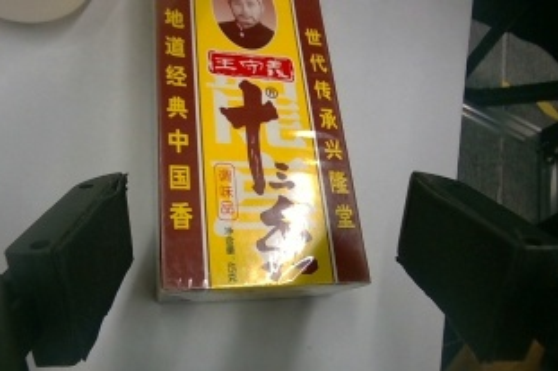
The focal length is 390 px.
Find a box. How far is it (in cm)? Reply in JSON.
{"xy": [262, 239], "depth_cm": 10.6}
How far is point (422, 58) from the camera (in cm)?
18.3
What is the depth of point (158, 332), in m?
0.113
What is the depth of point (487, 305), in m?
0.070
